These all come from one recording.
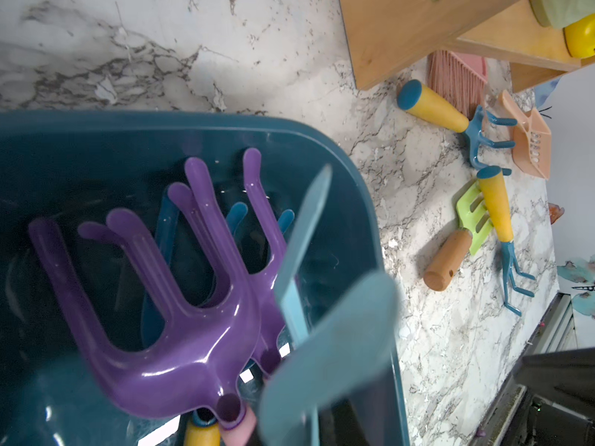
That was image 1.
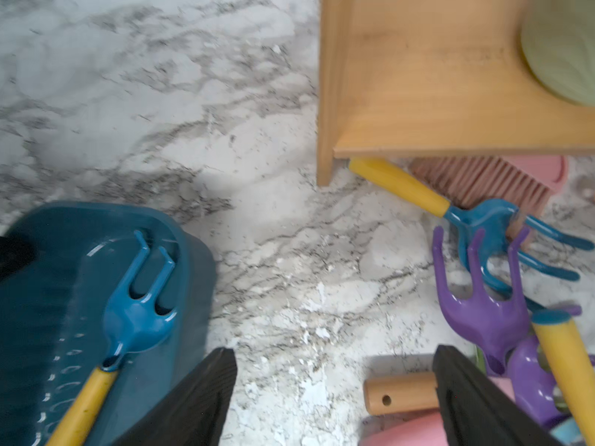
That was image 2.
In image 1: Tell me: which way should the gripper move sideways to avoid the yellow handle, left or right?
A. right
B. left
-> B. left
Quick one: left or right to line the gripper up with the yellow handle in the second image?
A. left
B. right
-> A. left
